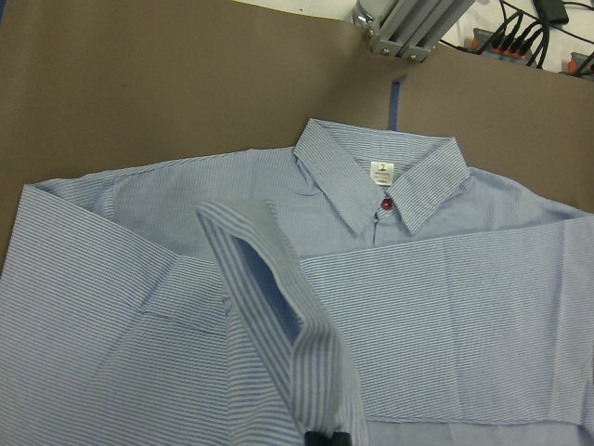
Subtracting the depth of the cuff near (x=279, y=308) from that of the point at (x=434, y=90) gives 0.314 m.
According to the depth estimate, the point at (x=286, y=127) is 0.443 m from the camera.
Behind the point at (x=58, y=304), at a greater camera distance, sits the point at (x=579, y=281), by 0.121 m.
